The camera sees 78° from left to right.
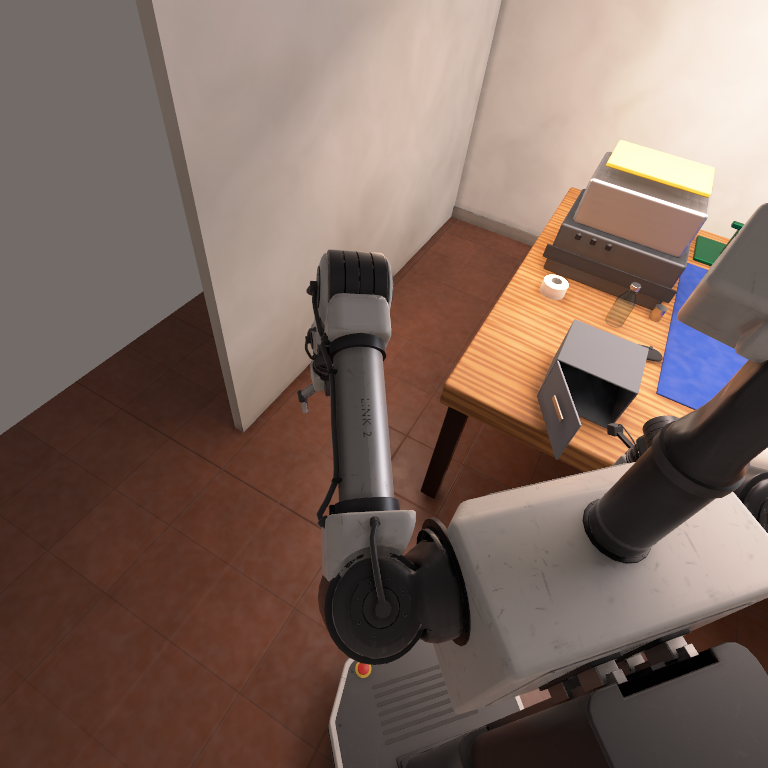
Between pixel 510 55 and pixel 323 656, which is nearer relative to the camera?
pixel 323 656

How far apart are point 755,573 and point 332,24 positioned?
5.857ft

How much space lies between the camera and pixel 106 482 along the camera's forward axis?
76.62 inches

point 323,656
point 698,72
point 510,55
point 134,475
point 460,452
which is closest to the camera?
point 323,656

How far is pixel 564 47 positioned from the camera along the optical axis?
8.757 feet

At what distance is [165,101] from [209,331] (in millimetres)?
1546

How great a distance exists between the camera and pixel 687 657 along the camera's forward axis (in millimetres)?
463

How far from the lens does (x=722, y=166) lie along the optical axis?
8.736 feet

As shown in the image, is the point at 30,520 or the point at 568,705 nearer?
the point at 568,705

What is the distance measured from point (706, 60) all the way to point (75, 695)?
384.5cm

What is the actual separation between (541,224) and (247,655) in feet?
10.36

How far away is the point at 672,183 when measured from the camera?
1.64m

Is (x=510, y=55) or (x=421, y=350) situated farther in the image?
(x=510, y=55)

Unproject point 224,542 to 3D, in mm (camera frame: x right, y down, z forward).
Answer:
(-622, 619, 1835)

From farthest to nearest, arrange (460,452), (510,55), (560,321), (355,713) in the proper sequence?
1. (510,55)
2. (460,452)
3. (560,321)
4. (355,713)

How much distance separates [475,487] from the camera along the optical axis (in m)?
2.11

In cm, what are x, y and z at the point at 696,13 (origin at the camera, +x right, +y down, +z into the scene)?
(154.9, -183.7, 233.1)

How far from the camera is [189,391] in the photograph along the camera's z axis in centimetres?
229.5

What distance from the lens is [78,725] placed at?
1429mm

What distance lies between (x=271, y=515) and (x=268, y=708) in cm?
66.0

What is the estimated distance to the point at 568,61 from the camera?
2701mm

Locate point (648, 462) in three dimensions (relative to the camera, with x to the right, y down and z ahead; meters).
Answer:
(0.220, 0.065, 0.392)

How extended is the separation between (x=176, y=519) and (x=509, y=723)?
1.59 m
